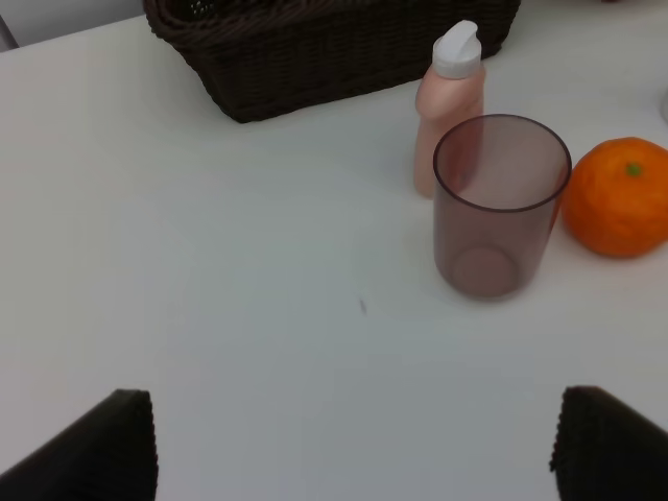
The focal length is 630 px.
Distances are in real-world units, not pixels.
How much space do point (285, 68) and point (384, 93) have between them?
0.295 feet

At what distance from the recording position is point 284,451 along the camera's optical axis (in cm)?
35.2

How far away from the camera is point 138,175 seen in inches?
18.89

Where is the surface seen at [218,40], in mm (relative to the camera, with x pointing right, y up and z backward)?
(-75, 136, -417)

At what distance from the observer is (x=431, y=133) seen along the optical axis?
0.394 metres

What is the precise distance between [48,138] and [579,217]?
40.2 centimetres

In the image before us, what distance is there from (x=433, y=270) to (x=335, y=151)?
126 millimetres

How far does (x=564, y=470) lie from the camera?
0.111 metres

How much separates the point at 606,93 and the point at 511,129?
7.42 inches

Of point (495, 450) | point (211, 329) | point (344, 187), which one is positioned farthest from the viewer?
point (344, 187)

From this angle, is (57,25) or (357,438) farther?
(57,25)

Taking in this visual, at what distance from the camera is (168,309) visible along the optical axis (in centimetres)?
41.1

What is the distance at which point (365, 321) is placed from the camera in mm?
395

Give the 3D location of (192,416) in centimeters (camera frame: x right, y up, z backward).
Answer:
(-8.1, -9.7, -36.8)

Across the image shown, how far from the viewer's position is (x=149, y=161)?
0.487m

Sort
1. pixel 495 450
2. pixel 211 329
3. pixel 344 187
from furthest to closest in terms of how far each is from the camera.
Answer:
pixel 344 187 → pixel 211 329 → pixel 495 450

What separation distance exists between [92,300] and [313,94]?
8.73 inches

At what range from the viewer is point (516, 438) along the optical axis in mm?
347

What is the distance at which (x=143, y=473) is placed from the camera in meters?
0.106

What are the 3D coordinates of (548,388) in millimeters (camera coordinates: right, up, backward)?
(121, -80, -361)

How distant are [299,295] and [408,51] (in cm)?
21.1

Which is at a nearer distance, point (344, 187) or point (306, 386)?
point (306, 386)

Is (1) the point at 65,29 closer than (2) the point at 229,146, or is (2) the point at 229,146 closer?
(2) the point at 229,146
